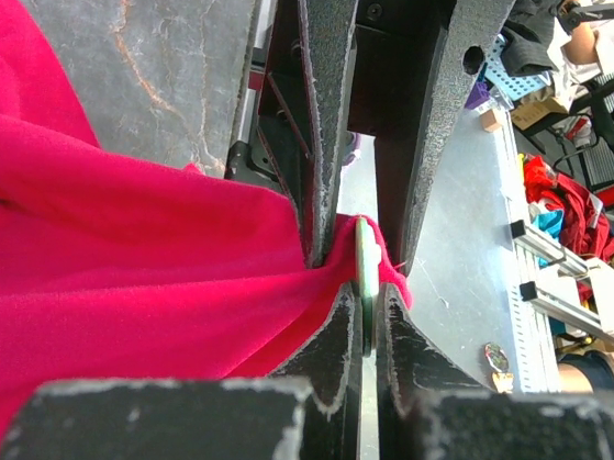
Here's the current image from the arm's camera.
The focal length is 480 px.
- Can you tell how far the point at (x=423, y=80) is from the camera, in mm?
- It's 158 mm away.
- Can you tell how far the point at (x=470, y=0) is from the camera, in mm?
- It's 145 mm away.
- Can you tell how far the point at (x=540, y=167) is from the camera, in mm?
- It's 1247 mm away.
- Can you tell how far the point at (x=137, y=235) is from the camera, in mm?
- It's 296 mm away.
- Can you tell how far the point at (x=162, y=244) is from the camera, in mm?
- It's 293 mm away.
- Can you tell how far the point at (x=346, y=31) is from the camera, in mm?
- It's 145 mm away.
